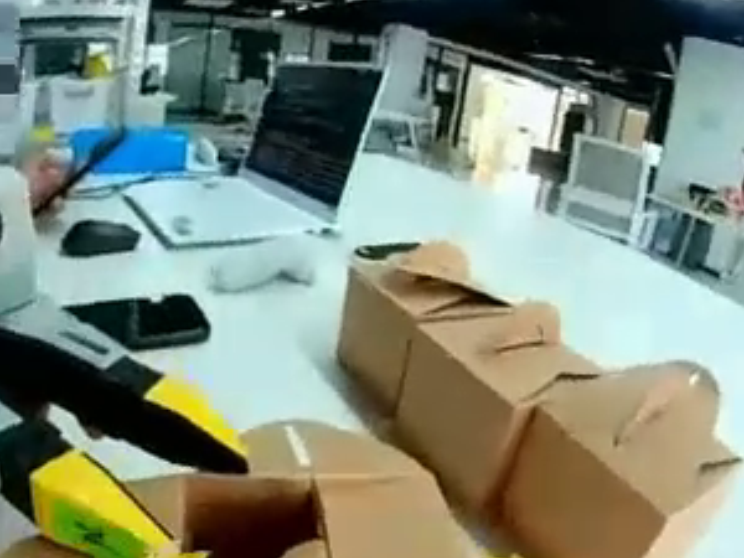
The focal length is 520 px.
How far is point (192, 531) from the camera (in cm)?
17.9
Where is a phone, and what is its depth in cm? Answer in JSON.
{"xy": [142, 326], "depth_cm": 42.0}
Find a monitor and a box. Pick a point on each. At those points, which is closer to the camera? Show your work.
Monitor: at (318, 110), depth ≈ 79.9 cm
Box: at (407, 291), depth ≈ 36.7 cm
Compare the depths: 36.7 < 79.9
Answer: box
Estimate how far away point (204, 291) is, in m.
0.53
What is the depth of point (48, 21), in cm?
171.7
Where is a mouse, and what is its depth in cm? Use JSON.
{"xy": [93, 239], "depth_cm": 57.7}
